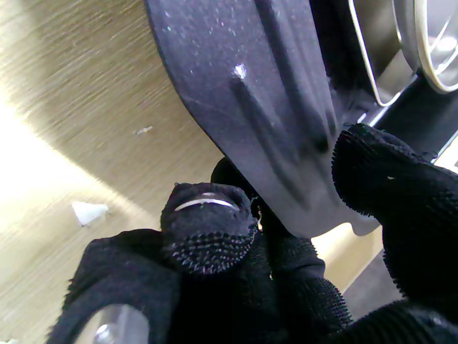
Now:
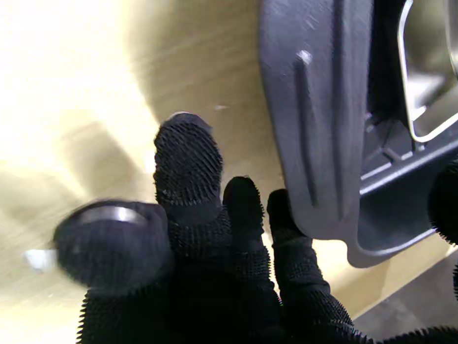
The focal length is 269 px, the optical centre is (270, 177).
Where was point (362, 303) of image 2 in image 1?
[358, 265]
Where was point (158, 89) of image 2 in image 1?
[58, 129]
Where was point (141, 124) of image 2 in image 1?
[52, 176]
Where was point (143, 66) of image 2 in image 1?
[26, 108]
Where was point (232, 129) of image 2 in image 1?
[170, 148]
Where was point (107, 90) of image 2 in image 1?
out of view
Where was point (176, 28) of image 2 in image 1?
[54, 50]
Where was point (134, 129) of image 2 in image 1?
[46, 183]
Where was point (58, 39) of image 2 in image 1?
out of view
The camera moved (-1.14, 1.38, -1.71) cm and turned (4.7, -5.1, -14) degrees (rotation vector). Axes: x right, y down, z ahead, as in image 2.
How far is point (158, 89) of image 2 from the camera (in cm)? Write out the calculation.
Match in image 1: (58, 129)
Lens distortion: small
With the camera's turn undone = (58, 129) rotated by (-4.7, 5.1, 14) degrees = (111, 110)
Disparity in x = 111 − 158 = -47 px
Pixels from centre = 111 − 270 = -159 px
Depth = (focal length × move right − pixels from centre × move ahead) ÷ disparity = (269 × (-1.14) − (-159) × (-1.71)) ÷ (-47) = (-306.66 − 271.89) ÷ (-47) = -578.55 ÷ (-47) = 12.3 cm
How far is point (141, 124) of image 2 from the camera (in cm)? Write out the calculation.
Match in image 1: (52, 176)
Lens distortion: small
With the camera's turn undone = (52, 176) rotated by (-4.7, 5.1, 14) degrees = (93, 151)
Disparity in x = 93 − 141 = -48 px
Pixels from centre = 93 − 270 = -177 px
Depth = (focal length × move right − pixels from centre × move ahead) ÷ disparity = (269 × (-1.14) − (-177) × (-1.71)) ÷ (-48) = (-306.66 − 302.67) ÷ (-48) = -609.33 ÷ (-48) = 12.7 cm
